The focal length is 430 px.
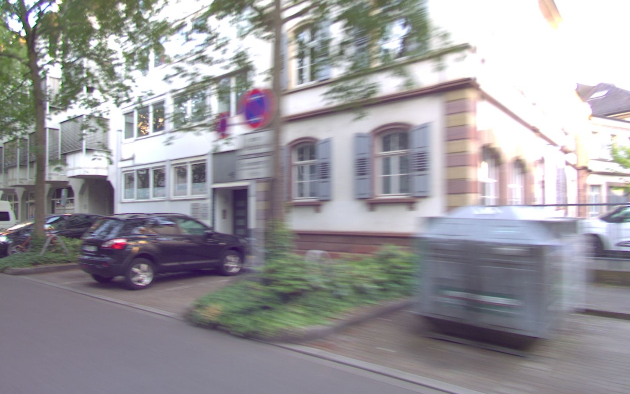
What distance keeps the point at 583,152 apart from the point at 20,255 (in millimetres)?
30607

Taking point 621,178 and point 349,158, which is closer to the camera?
point 349,158

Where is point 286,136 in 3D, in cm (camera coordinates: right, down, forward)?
(-92, -188, 1390)

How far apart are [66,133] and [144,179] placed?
484 centimetres

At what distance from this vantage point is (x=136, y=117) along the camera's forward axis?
19.8 meters

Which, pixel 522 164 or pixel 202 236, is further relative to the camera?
pixel 522 164

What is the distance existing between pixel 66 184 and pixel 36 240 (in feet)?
45.3

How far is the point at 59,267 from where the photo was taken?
1157cm

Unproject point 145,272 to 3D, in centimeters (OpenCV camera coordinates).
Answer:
(-365, 158, 893)

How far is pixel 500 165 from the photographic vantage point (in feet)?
43.5

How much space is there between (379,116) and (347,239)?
346 centimetres

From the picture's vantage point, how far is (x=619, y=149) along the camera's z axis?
102ft

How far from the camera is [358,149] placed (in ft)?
40.0

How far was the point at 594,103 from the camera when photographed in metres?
39.9

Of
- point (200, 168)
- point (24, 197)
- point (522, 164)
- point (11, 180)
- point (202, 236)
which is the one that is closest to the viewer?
point (202, 236)

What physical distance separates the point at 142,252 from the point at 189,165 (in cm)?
869

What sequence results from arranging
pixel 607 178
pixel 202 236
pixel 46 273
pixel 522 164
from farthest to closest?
pixel 607 178 > pixel 522 164 > pixel 46 273 > pixel 202 236

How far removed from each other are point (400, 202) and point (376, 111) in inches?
99.6

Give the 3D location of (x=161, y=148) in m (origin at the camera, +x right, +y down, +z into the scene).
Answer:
(-6.67, -2.06, 18.22)

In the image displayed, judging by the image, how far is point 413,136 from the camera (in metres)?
11.2

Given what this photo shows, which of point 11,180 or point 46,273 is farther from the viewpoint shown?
point 11,180

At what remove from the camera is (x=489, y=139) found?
466 inches

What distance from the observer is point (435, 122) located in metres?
11.0
